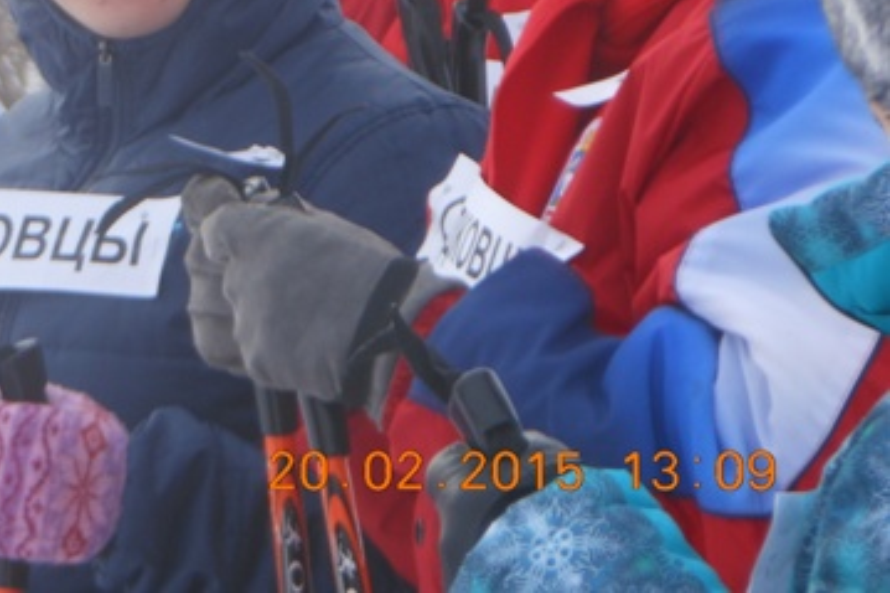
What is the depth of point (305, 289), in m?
6.452
